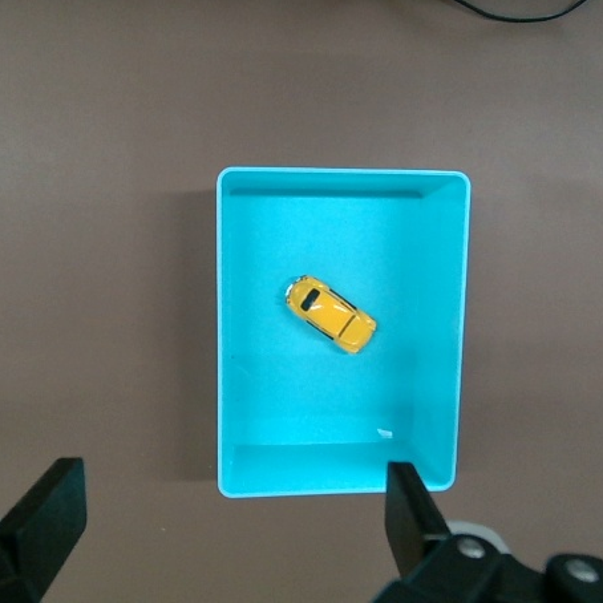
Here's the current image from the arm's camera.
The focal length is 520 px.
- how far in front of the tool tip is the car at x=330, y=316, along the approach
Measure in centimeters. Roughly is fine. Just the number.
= 38
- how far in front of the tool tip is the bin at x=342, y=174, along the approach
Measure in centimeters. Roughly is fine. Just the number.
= 34
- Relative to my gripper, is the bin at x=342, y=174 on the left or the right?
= right
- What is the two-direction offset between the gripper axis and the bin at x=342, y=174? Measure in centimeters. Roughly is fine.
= right: 8, then up: 13
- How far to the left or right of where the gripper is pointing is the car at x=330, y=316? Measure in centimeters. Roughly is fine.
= right: 7
